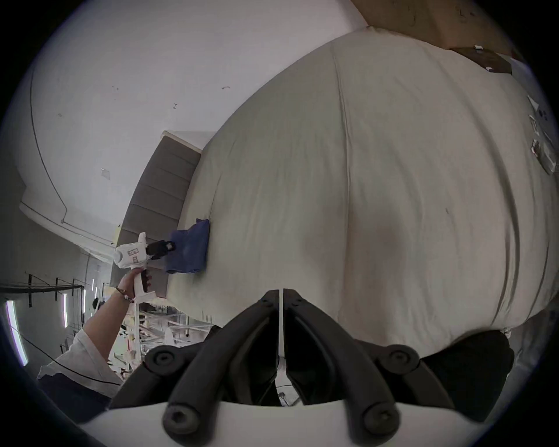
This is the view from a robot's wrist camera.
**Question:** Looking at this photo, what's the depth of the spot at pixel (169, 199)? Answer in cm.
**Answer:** 91.3 centimeters

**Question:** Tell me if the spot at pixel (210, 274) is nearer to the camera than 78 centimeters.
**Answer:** yep

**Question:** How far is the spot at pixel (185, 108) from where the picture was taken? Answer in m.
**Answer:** 0.852 meters

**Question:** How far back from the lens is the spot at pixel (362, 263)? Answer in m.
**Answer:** 0.189 meters

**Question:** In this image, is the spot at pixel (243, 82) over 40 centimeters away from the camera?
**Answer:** yep

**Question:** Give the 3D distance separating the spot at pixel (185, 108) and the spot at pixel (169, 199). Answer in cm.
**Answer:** 65.6 centimeters

